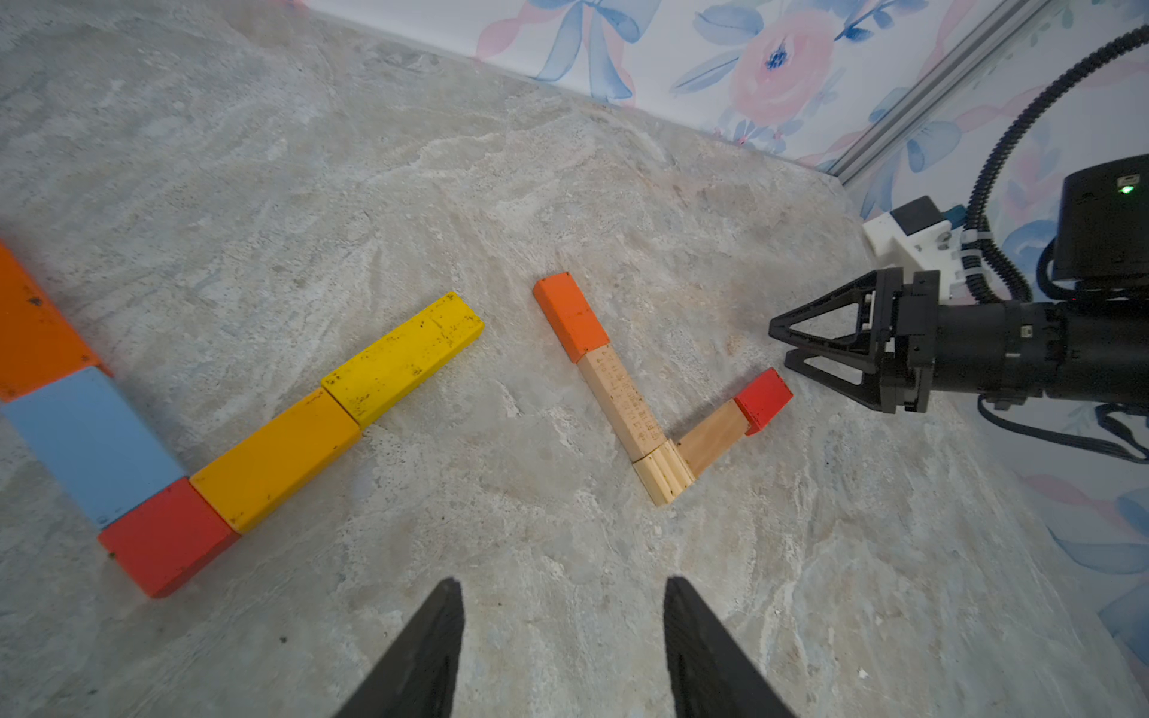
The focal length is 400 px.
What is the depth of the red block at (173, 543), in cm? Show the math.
Physical size ≈ 3.3 cm
Edge pixels: (141, 504), (197, 572)
Apparent size = √((197 − 141)² + (572 − 504)²) = 88 px
Distance from the camera = focal length × physical size / apparent size = 400 × 3.3 / 88 = 15.0 cm
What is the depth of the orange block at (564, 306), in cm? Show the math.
Physical size ≈ 5.8 cm
Edge pixels: (548, 277), (590, 350)
Apparent size = √((590 − 548)² + (350 − 277)²) = 84 px
Distance from the camera = focal length × physical size / apparent size = 400 × 5.8 / 84 = 27.6 cm
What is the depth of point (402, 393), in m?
0.22
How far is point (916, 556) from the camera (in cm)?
34.3
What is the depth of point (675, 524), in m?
0.26
